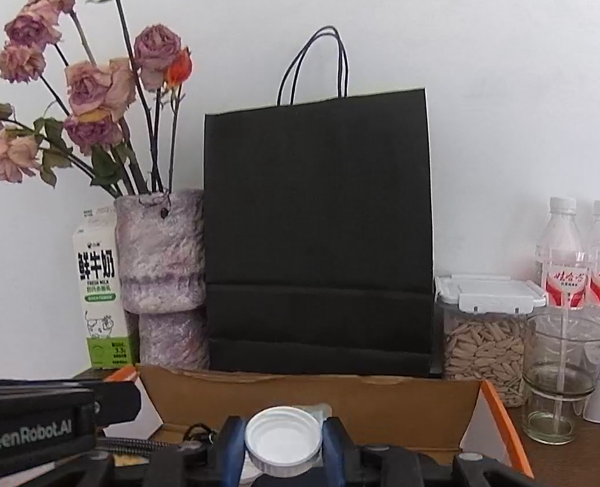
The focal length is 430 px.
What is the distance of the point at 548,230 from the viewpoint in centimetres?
44.2

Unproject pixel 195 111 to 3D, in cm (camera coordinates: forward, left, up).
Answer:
(59.4, 14.8, 19.7)

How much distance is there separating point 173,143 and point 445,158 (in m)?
0.35

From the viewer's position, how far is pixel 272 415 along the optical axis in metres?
0.14

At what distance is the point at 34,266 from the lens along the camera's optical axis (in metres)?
0.73

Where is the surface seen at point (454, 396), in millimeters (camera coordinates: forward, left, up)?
(325, -131, -123)

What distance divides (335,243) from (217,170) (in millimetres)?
158

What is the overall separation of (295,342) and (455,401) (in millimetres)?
194

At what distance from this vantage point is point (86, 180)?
669 mm

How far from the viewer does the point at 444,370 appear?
1.384ft

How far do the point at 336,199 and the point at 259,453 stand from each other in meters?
0.34

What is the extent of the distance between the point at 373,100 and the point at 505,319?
0.25 metres

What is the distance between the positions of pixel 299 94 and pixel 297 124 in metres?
0.12

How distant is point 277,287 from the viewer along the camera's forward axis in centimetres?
46.6

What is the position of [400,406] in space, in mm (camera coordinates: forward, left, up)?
(336, -86, -135)

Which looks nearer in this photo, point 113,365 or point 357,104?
point 357,104

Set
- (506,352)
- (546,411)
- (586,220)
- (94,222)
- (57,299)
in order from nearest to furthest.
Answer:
(546,411) < (506,352) < (586,220) < (94,222) < (57,299)

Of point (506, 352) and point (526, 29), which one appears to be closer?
point (506, 352)

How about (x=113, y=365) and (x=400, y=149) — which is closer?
(x=400, y=149)

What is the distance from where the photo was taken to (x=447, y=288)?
43.5cm

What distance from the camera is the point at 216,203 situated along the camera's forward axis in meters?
0.48

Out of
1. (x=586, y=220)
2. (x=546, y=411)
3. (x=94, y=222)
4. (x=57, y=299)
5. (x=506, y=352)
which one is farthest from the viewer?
(x=57, y=299)

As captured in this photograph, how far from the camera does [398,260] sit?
1.364 feet
